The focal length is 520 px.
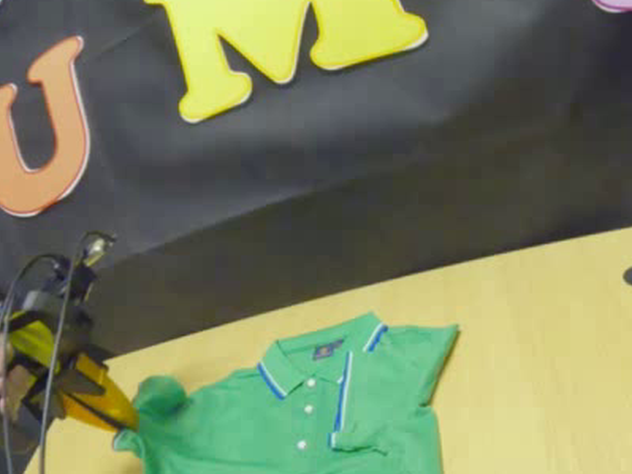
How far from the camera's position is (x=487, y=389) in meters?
0.45

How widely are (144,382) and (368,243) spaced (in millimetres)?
387

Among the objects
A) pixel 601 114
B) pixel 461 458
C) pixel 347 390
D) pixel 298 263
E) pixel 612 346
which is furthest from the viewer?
pixel 298 263

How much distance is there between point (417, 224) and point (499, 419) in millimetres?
374

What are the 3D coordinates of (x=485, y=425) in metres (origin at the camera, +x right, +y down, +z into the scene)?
(0.145, 0.188, 0.401)

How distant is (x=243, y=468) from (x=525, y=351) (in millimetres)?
327

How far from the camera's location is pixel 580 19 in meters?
0.54

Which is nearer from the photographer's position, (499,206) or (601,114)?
(601,114)

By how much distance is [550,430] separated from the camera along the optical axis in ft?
1.18

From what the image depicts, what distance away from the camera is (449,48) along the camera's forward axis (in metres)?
0.61

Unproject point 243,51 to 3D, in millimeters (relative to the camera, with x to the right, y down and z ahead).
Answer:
(-122, -294, 671)

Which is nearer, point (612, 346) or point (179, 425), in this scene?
point (612, 346)

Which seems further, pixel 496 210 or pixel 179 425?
pixel 496 210

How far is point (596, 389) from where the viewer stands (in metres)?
0.38

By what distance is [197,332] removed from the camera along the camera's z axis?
881 millimetres

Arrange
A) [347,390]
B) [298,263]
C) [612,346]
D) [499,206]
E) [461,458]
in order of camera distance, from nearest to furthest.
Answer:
[461,458] → [612,346] → [347,390] → [499,206] → [298,263]

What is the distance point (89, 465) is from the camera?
620 mm

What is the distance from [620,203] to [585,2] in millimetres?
336

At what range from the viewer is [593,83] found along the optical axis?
1.882 ft

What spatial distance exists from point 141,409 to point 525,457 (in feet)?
1.65

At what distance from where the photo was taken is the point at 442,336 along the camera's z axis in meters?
0.55

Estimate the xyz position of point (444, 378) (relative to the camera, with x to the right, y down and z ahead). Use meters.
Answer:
(0.130, 0.164, 0.492)

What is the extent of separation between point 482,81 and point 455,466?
519mm
